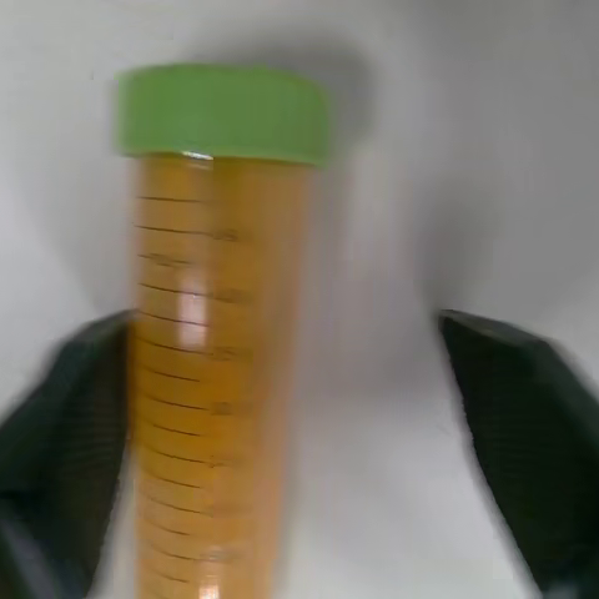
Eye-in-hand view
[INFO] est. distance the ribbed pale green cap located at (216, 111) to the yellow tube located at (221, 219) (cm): 1.5
